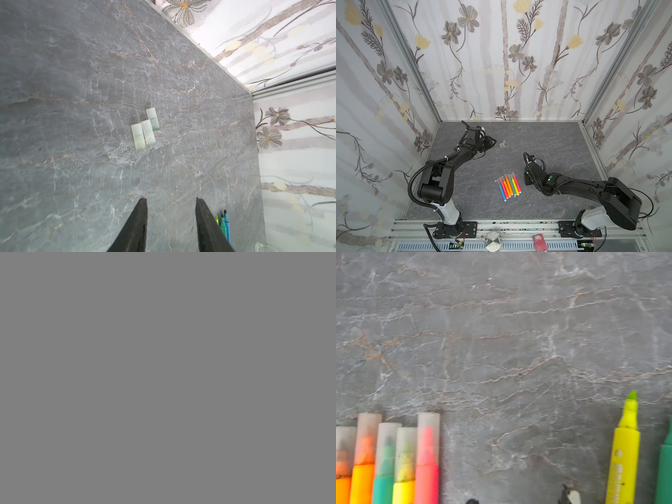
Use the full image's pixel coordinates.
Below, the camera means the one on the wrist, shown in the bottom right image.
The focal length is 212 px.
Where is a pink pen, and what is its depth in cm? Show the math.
Pixel: (426, 503)
Edges: (414, 495), (438, 496)
Size in pixels = sqrt((438 - 414)**2 + (496 - 495)**2) = 24 px
Real size ~ 1.5 cm
Distance = focal length * real size / size in pixels = 212 * 1.5 / 24 = 13.2 cm
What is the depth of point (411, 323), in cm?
18.8
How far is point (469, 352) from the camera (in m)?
0.176
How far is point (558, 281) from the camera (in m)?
0.182
